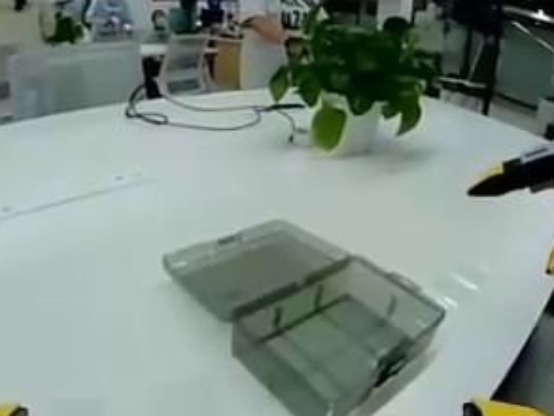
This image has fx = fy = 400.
(1) For the log: distance between the spot at pixel <250, 178> and the spot at pixel <212, 301>?
A) 37 cm
B) 67 cm
Solution: A
(2) need distance the spot at pixel <159, 403> to the spot at pixel <377, 214>
A) 278 cm
B) 44 cm
C) 150 cm
D) 81 cm
Solution: B
(3) the depth at the spot at pixel <205, 133>?
A) 129 cm
B) 90 cm
C) 63 cm
D) 44 cm
Solution: B
(4) the spot at pixel <159, 403> further than 40 cm from cam
A) Yes
B) No
Solution: B
(5) What's the depth of the spot at pixel <212, 301> in this frame?
A) 24 cm
B) 34 cm
C) 49 cm
D) 17 cm
Solution: B
